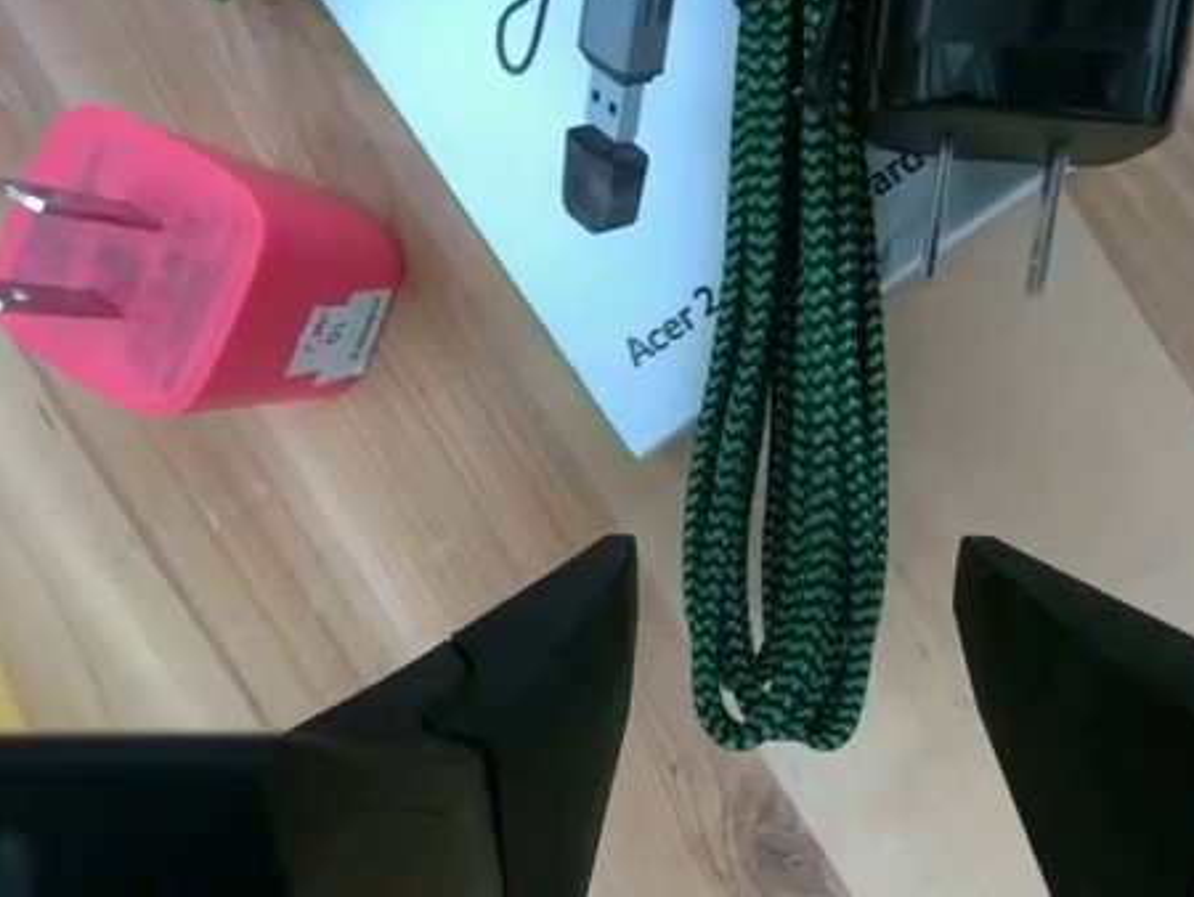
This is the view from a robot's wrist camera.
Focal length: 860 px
(1) 8 cm wide hole, the pink-red plug cube @ column 187, row 258 pass or not
[A] Yes [B] No
Solution: [A] Yes
(2) Which is the far one, the white card @ column 534, row 234 or the black charger plug @ column 1036, row 38?
[A] the white card [B] the black charger plug
Solution: [A] the white card
(3) In this picture, how far from the camera is the pink-red plug cube @ column 187, row 258?
[A] 2.4 cm [B] 1.1 cm [C] 10.7 cm [D] 5.0 cm
Solution: [C] 10.7 cm
